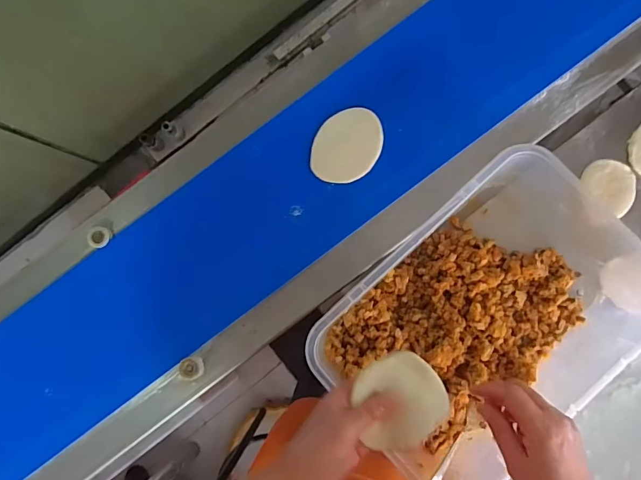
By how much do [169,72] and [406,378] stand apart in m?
1.60

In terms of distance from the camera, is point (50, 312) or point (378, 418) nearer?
point (378, 418)

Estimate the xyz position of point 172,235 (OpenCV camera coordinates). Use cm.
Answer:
(-21.8, -0.6, 62.6)

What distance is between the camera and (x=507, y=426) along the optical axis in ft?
1.17

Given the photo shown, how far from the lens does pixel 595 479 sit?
54.4cm

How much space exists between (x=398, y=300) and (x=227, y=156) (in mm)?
317

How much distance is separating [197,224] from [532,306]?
50.5 cm

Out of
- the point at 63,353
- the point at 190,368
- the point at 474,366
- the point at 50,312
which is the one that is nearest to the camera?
the point at 474,366

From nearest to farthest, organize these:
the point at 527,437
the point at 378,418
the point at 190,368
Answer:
the point at 527,437, the point at 378,418, the point at 190,368

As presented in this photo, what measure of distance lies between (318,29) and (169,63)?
805 millimetres

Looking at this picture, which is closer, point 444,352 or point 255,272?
point 444,352

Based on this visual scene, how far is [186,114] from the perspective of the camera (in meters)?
1.05

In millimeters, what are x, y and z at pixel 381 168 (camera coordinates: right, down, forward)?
(87, -101, 568)

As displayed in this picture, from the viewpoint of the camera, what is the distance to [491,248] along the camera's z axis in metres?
0.57

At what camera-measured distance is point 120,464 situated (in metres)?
0.54

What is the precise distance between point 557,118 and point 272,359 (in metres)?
0.54

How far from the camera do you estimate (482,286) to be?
0.55 metres

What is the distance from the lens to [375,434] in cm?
39.8

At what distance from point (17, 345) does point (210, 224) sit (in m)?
0.42

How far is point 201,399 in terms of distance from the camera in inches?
23.09

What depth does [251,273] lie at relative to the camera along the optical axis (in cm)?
61.9

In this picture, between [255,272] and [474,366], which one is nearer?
[474,366]

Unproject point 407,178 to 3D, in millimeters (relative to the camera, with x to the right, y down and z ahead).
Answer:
(125, -88, 575)
